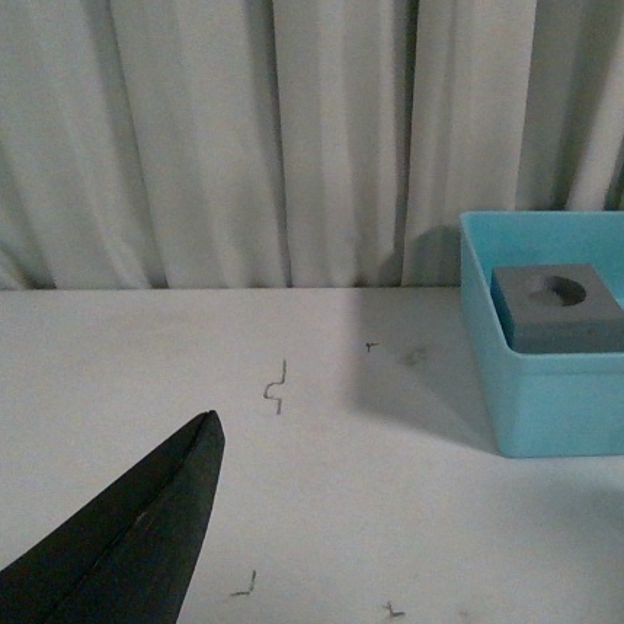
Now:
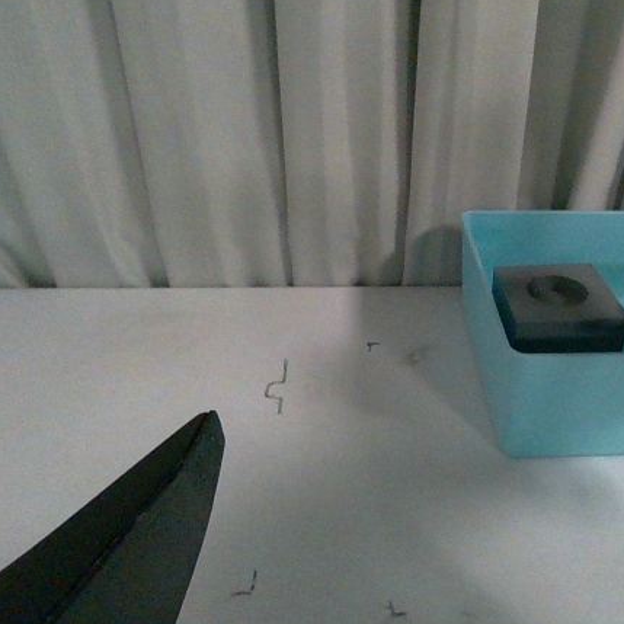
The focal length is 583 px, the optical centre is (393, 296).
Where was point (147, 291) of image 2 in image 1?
[146, 293]
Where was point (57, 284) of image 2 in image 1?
[57, 286]
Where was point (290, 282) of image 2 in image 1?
[289, 284]
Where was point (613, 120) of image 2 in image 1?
[611, 120]
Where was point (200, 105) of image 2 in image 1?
[198, 107]
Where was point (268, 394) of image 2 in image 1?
[267, 395]
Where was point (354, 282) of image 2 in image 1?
[353, 284]
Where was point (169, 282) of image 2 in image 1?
[168, 284]
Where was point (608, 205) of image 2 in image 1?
[607, 206]
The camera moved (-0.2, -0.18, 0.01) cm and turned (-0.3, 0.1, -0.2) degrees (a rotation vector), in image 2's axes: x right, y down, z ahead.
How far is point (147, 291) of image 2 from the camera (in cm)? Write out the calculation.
Match in image 1: (146, 293)
Lens distortion: small
Without the rotation = (146, 293) rotated by (0.3, -0.1, 0.2) degrees = (145, 289)
Disparity in x = 145 - 147 = -2 px, too small to triangulate
Estimated depth: about 62.9 cm
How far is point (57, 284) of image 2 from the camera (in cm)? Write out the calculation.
Match in image 1: (57, 286)
Lens distortion: small
Without the rotation = (57, 286) rotated by (0.3, -0.1, 0.2) degrees = (56, 282)
Disparity in y = 282 - 284 = -2 px, too small to triangulate
Estimated depth: about 62.2 cm
